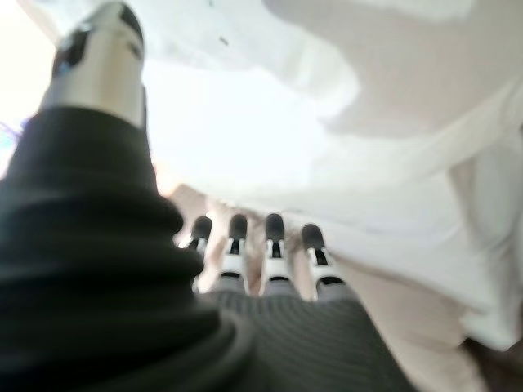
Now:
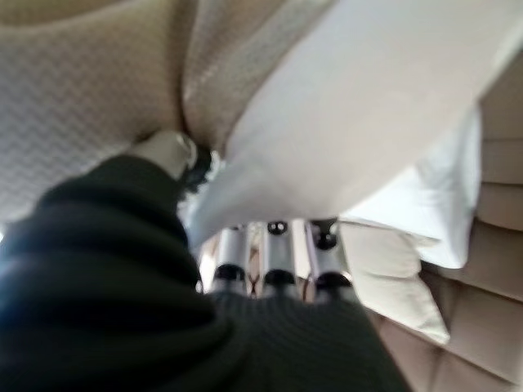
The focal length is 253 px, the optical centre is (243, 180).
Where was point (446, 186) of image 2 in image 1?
[500, 254]
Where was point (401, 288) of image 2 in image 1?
[439, 362]
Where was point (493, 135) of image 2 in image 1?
out of view
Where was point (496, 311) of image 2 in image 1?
out of view
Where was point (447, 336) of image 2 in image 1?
out of view
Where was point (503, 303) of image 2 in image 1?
out of view
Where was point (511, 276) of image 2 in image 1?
out of view
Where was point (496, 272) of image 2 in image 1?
out of view
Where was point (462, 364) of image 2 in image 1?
out of view
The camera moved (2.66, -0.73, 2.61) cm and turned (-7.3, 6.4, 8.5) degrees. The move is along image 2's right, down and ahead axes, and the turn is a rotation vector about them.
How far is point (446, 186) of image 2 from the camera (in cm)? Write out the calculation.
Match in image 1: (500, 254)
Lens distortion: too large to triangulate
Depth by eye ≈ 49.9 cm
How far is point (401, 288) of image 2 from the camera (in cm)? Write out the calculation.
Match in image 1: (439, 362)
Lens distortion: small
Without the rotation = (439, 362) rotated by (7.3, -6.4, -8.5) degrees = (405, 282)
Parallax in y = 282 - 288 = -6 px, too small to triangulate
Depth by eye ≈ 72.0 cm
